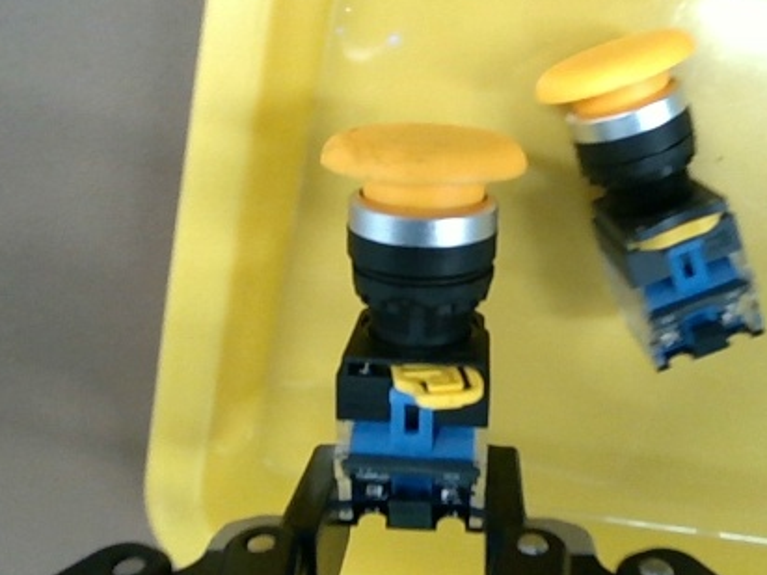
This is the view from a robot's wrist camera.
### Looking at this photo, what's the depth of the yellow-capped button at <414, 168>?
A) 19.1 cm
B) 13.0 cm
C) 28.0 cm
B

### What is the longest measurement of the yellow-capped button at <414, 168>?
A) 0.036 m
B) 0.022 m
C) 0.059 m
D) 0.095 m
A

